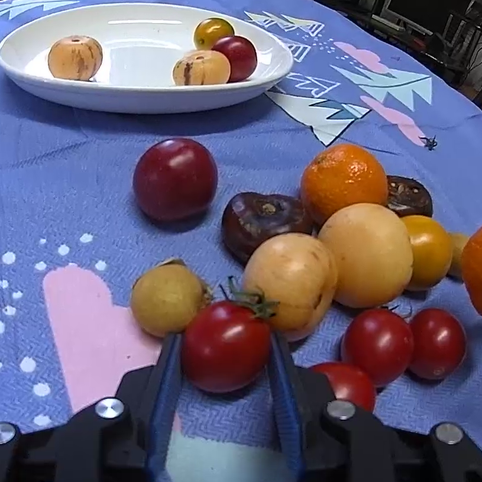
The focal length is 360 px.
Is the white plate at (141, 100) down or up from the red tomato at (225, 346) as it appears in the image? up
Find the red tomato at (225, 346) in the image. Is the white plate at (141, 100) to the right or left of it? left
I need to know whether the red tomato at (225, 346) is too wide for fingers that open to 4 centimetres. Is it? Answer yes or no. no
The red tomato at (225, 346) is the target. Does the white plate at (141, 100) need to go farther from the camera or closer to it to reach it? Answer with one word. closer
